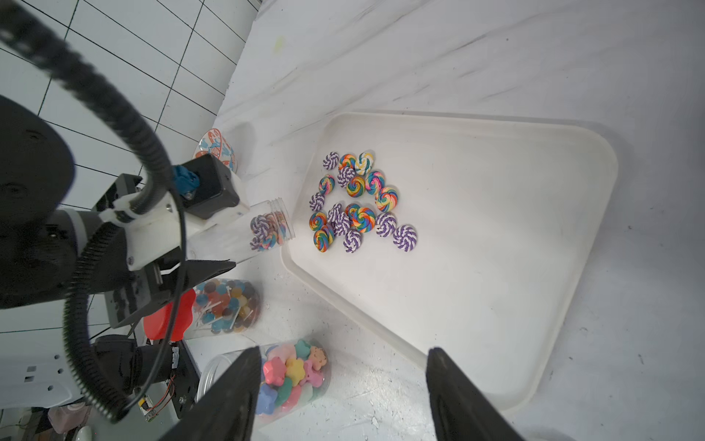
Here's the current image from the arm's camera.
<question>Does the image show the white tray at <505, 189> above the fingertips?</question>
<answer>Yes.</answer>
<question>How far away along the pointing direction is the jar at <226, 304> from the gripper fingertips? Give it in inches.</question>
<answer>Close to 7.5in.</answer>
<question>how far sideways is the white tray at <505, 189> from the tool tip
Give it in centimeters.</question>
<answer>From here, 14.4cm right.</answer>
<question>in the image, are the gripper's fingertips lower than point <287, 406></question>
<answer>No.</answer>
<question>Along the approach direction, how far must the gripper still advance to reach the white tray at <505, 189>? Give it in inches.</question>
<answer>5.8in.</answer>
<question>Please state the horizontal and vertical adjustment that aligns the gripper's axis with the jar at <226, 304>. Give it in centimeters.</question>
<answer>Move 16.1cm left and 15.9cm down.</answer>
